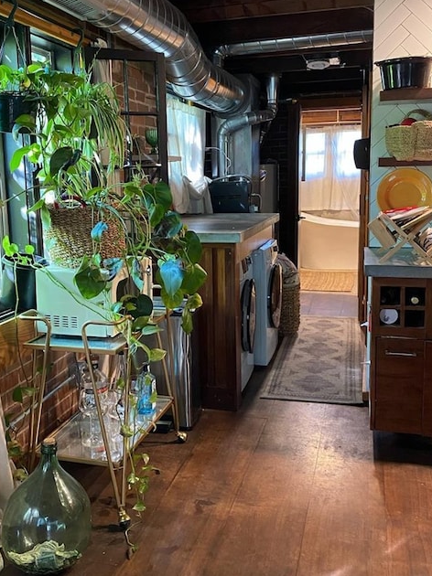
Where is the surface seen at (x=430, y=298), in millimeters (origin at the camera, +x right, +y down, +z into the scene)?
(937, 45, 2601)

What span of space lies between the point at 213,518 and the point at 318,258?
6.11 m

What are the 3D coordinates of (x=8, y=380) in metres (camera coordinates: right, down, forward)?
(-0.87, 0.39, 2.42)

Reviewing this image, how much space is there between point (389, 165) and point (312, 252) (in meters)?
5.10

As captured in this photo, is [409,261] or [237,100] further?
[237,100]

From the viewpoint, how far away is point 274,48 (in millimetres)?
4525

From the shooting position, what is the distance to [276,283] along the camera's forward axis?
413cm

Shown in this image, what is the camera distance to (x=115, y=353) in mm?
2231

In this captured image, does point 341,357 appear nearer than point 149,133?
No

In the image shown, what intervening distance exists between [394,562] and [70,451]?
49.8 inches

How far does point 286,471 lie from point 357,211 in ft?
18.8

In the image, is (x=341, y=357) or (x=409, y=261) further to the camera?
(x=341, y=357)

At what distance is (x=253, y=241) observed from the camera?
3669 millimetres

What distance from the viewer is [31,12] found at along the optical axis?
2.46 m

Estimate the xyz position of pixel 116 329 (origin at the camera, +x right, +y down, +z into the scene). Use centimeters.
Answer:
(-38, 16, 225)

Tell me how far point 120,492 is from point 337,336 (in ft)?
9.35

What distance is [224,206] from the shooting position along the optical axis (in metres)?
4.83

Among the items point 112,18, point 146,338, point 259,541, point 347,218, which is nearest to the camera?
point 259,541

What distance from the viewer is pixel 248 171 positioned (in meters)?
5.84

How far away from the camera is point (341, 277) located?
7.60m

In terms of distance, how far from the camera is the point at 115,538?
2155mm

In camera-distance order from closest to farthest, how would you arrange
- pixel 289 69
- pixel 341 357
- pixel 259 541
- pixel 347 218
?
pixel 259 541
pixel 341 357
pixel 289 69
pixel 347 218

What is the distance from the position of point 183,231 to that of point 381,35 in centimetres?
165
